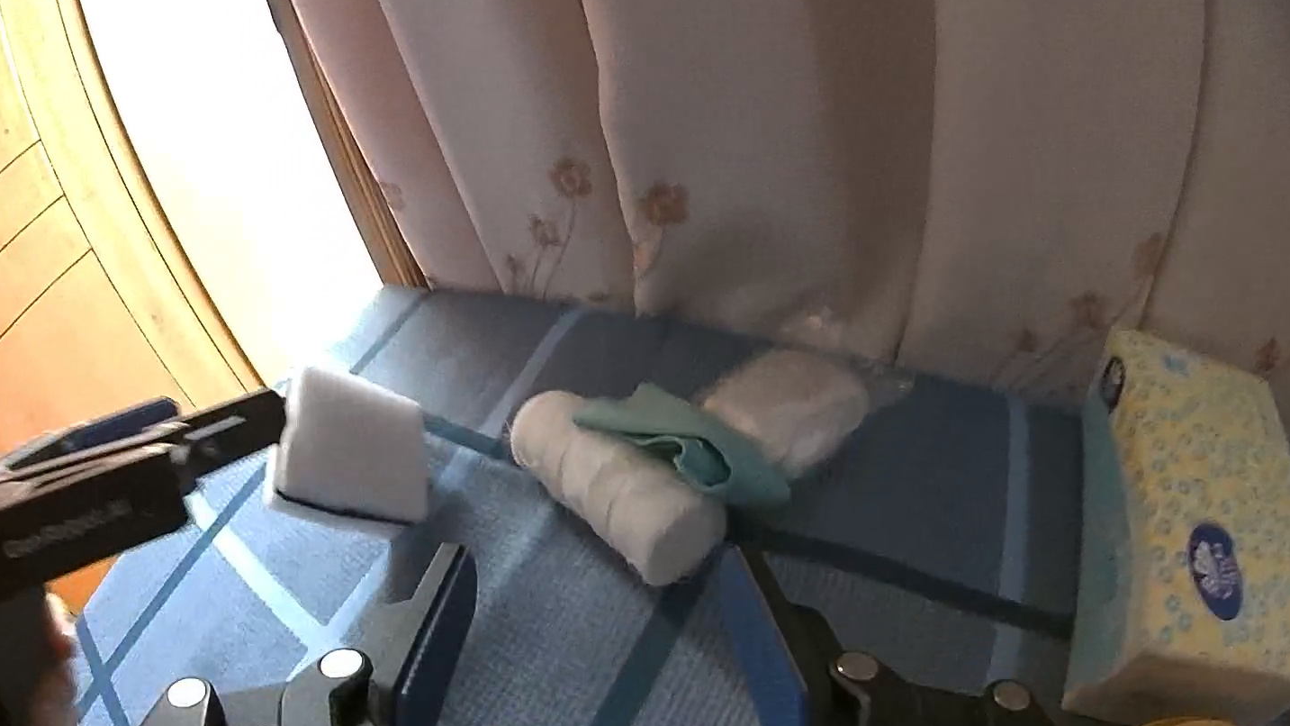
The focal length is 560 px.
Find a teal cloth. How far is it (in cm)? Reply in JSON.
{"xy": [716, 461], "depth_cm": 15.1}
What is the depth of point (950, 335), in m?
0.176
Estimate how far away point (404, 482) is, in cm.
18.7
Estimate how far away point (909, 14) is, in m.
0.109
